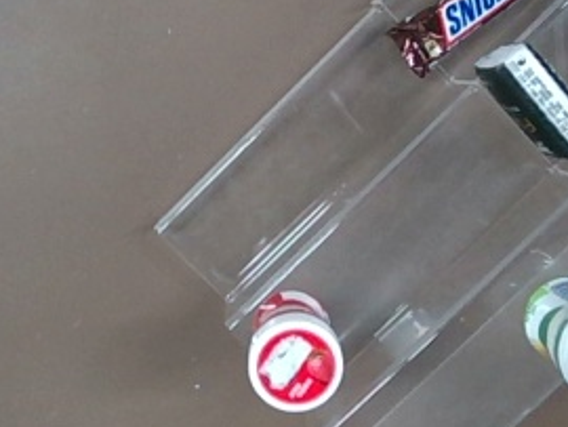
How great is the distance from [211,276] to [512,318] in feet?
0.70

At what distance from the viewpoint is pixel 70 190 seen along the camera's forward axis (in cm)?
60.7

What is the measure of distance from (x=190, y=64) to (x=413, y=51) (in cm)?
16.3

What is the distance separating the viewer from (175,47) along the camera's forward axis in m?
0.60

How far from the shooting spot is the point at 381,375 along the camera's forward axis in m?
0.58

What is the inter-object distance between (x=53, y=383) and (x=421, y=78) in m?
0.35

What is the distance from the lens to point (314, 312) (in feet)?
1.59

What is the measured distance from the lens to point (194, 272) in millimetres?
618

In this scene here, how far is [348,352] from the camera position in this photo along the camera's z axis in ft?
2.03

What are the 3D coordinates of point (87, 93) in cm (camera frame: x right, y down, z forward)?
(-14.2, -8.7, 59.9)

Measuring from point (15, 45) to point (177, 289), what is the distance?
8.35 inches

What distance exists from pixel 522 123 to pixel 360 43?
0.480ft

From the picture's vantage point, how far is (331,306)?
0.62 meters

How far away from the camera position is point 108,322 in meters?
0.62

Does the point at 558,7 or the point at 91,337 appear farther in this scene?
the point at 91,337

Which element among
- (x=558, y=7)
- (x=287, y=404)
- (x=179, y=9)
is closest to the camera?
(x=287, y=404)

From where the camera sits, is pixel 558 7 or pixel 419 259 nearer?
pixel 558 7

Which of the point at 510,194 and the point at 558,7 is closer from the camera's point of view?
the point at 558,7

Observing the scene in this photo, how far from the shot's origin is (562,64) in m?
0.60

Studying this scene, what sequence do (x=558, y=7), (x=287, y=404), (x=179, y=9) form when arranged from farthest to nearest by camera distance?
(x=179, y=9) → (x=558, y=7) → (x=287, y=404)

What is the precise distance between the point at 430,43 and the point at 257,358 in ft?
0.74

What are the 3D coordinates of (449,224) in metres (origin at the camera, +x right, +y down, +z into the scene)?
(0.121, 0.008, 0.615)

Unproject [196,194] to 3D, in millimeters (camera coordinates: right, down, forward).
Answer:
(-63, -14, 606)
